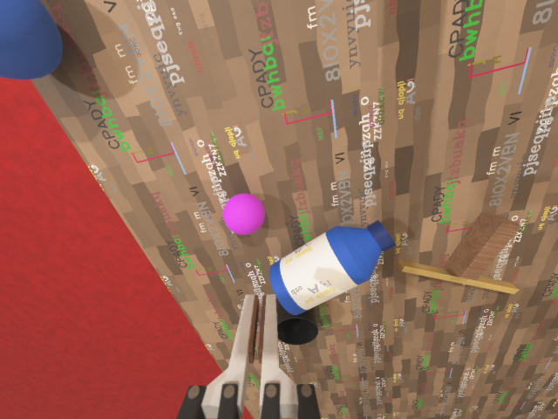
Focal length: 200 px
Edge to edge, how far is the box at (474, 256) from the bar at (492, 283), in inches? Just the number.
0.3

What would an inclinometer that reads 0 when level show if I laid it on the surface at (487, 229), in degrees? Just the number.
90

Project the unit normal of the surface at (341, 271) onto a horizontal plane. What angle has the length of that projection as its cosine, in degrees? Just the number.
70

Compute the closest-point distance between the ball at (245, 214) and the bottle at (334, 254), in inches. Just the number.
1.9

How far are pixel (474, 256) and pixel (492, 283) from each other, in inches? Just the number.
3.1

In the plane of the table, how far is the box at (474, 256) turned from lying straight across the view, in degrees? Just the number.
80

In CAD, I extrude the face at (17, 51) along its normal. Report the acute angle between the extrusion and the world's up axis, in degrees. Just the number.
63

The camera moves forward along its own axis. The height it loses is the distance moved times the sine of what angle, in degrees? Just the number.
64

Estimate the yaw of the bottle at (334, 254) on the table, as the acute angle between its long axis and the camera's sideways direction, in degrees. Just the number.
38

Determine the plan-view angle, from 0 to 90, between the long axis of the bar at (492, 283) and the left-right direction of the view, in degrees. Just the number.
13

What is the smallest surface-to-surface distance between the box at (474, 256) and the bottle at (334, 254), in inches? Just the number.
4.1

